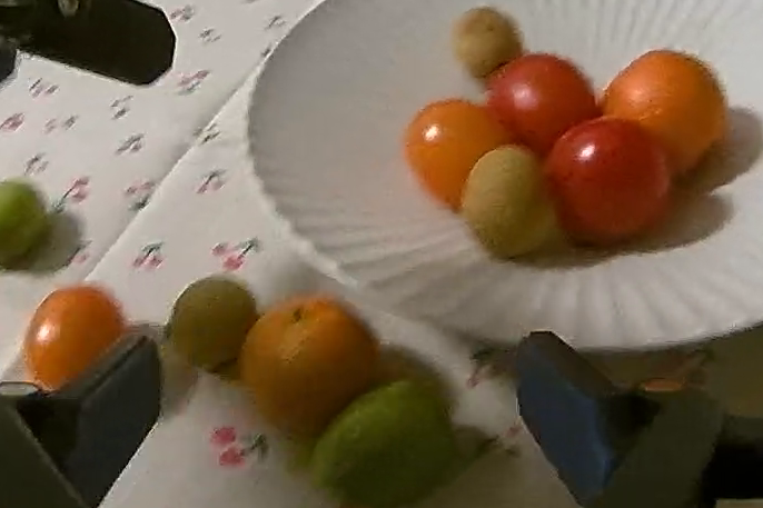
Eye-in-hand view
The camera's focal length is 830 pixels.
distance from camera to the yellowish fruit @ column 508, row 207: 21 cm
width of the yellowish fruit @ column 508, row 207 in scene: 2 cm
